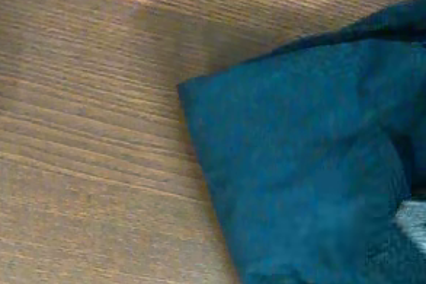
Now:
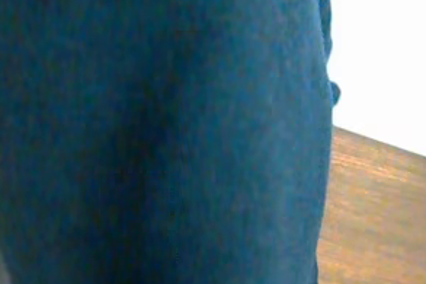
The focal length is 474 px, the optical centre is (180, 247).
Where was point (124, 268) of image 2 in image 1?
out of view
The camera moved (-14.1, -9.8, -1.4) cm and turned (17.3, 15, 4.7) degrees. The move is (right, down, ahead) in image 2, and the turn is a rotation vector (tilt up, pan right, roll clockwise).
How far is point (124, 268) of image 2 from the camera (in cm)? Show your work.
Match in image 1: out of view, so can't triangulate
Depth by eye ≈ 9.0 cm
